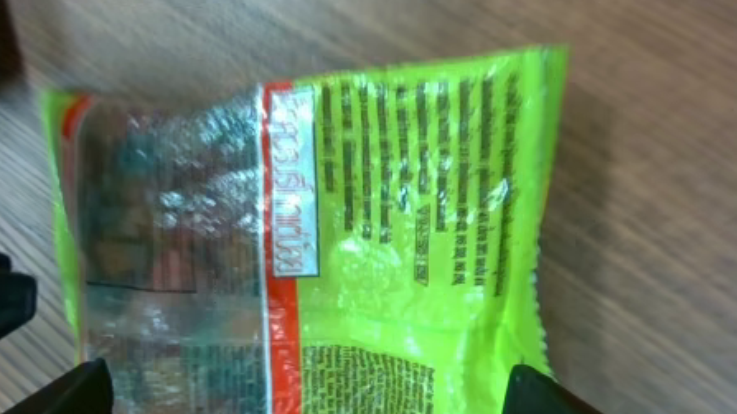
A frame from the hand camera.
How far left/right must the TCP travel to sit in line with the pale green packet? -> Left 2 mm
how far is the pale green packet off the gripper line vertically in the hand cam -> Up 4 mm
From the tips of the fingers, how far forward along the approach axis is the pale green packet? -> 54 mm
